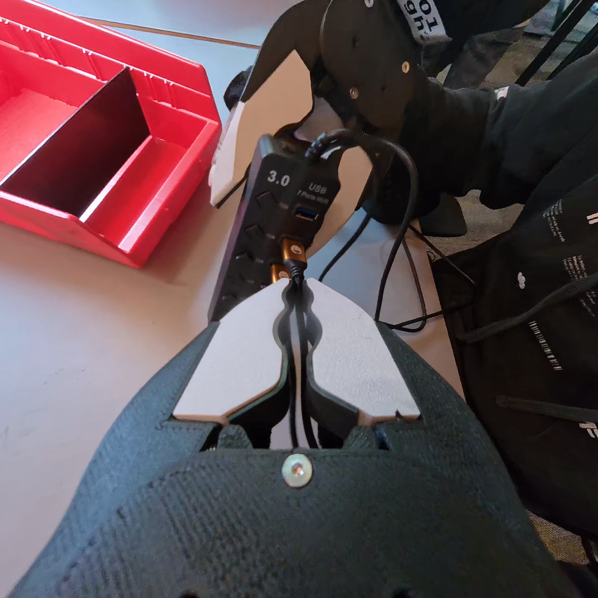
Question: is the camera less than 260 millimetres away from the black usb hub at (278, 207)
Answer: Yes.

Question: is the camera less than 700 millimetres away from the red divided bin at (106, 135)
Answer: Yes.

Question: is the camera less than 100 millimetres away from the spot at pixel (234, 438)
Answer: Yes.

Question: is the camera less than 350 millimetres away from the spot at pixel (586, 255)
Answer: Yes.

